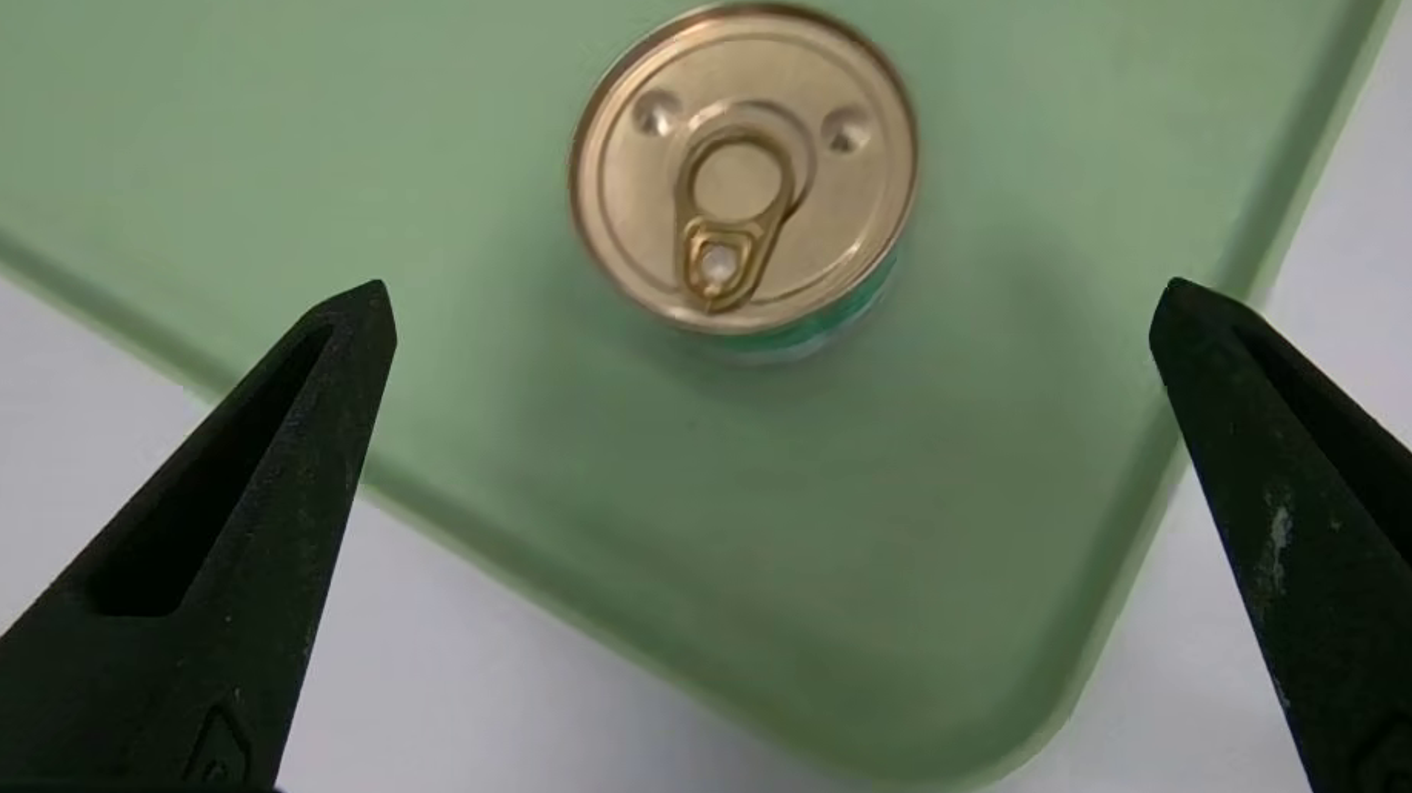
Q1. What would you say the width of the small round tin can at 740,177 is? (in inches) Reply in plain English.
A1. To fit around the small round tin can at 740,177, the fingers should spread 2.6in.

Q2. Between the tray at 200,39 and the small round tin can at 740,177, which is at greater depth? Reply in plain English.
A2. Between the tray at 200,39 and the small round tin can at 740,177, the object deeper in the scene is the tray.

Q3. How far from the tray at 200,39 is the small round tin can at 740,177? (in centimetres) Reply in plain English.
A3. The segment joining the small round tin can at 740,177 and the tray at 200,39 has a length of 16.6cm.

